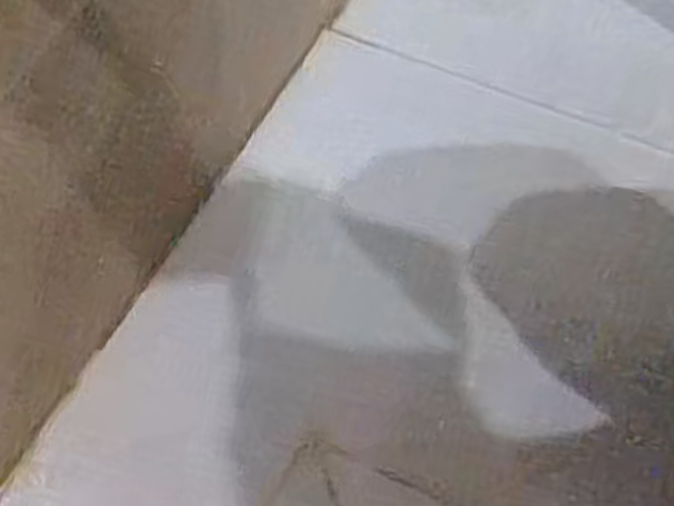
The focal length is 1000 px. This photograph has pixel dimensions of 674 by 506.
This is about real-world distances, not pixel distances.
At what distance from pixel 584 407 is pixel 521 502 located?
83 millimetres

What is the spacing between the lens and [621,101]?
873 millimetres

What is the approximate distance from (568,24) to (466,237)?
246mm

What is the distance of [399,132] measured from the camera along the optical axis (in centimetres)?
84.0

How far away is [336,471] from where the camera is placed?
683mm

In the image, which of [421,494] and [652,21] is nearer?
[421,494]

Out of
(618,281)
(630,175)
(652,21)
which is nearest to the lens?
(618,281)

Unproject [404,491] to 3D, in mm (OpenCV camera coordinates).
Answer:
(46, 163, 681)

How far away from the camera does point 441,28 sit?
91.0 centimetres

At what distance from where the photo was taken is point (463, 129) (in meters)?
0.849

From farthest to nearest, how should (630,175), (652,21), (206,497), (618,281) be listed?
(652,21) → (630,175) → (618,281) → (206,497)

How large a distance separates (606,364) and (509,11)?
35.6 cm

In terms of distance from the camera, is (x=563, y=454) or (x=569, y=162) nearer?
(x=563, y=454)

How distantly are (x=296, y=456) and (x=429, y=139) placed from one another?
0.297 meters

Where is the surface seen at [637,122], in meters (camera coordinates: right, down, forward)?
(0.244, -0.105, 0.859)

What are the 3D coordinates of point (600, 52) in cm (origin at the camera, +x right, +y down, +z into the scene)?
(22.3, -16.9, 90.1)

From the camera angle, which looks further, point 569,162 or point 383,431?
point 569,162

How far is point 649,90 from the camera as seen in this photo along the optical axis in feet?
2.880

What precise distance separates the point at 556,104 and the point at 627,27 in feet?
0.355

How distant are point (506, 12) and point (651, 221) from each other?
25.0cm

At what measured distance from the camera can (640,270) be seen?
29.72 inches

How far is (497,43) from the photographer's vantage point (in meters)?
0.907

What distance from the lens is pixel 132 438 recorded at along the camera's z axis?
2.211 feet
